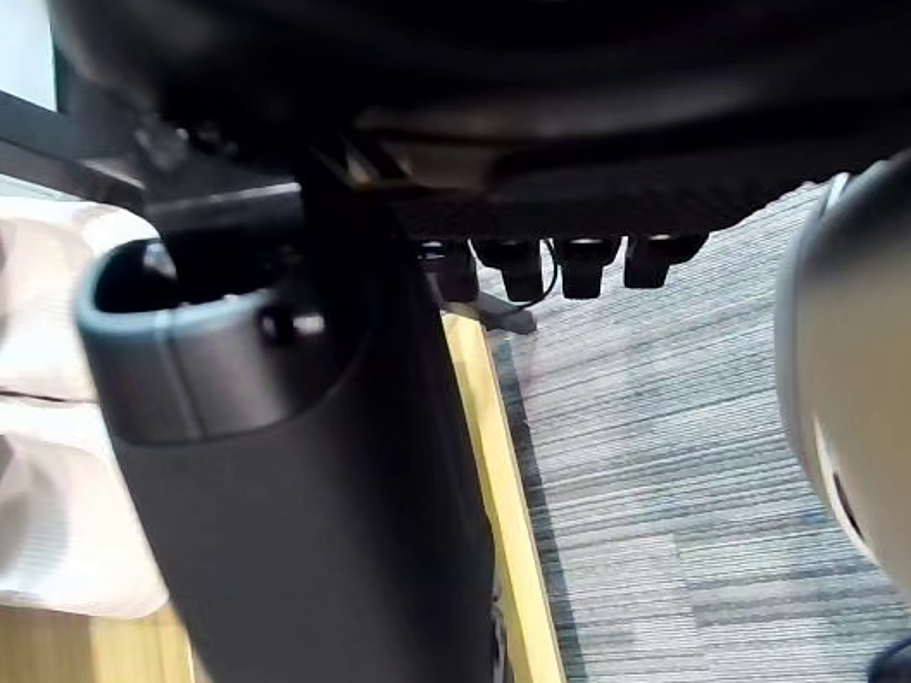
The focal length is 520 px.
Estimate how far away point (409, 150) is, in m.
0.051
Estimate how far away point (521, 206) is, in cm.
6.1
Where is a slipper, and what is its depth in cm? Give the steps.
Location: (28, 249)
Opposite edges: (47, 395), (59, 202)
Apparent span = √((59 − 47)² + (395 − 202)²) = 193 px
Physical span ≈ 7.6 cm
Distance from the camera = focal length × physical span / apparent span = 520 × 7.6 / 193 = 20.5 cm
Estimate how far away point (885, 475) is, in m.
0.078
